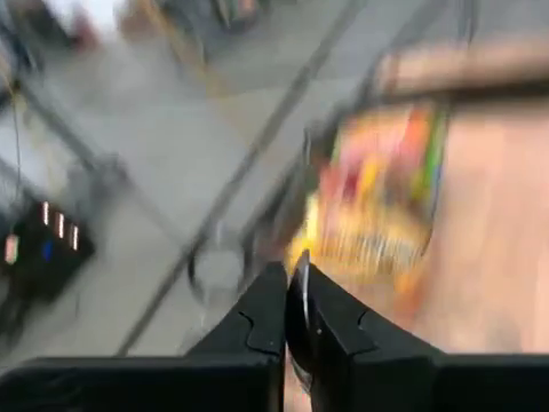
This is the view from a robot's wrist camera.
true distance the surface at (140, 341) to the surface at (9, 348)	1.0 m.
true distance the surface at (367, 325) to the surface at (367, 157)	0.4 m.
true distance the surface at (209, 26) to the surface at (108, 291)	3.0 m.
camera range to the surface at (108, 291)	2.1 m.
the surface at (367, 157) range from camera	0.5 m.
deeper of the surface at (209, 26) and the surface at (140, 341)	The surface at (209, 26).
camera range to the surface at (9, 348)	2.0 m.
